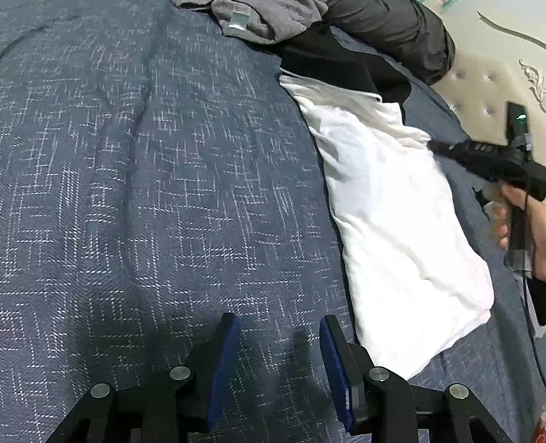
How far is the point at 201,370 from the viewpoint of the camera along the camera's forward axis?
0.253ft

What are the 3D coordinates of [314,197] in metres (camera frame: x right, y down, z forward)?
(0.034, -0.020, 0.224)

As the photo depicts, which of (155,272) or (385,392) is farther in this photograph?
(155,272)

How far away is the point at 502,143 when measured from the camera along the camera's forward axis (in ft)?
2.073

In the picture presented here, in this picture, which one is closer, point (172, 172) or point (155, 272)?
point (155, 272)

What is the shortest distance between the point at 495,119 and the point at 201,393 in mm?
1022

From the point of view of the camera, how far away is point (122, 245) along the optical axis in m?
0.127

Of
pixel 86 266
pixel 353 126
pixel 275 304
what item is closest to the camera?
pixel 86 266

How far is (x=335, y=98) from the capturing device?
0.272 m

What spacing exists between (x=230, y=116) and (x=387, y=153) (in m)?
0.160

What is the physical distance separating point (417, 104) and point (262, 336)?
751mm

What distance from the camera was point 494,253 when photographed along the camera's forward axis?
15.58 inches

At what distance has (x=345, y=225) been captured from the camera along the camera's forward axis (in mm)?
212

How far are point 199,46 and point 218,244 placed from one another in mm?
250

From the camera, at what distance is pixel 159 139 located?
0.566 ft

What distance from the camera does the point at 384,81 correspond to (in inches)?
15.54

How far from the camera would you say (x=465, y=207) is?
0.442 meters

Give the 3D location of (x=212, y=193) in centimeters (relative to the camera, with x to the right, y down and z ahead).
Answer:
(-3.9, -1.8, 17.5)

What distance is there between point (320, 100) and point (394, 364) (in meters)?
0.265

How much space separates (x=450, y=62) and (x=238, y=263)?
3.558 feet

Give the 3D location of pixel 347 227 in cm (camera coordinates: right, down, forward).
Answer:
(5.8, 0.4, 21.1)

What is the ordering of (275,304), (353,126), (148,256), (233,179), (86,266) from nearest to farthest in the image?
(86,266) → (148,256) → (275,304) → (233,179) → (353,126)

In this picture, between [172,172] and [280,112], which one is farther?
[280,112]
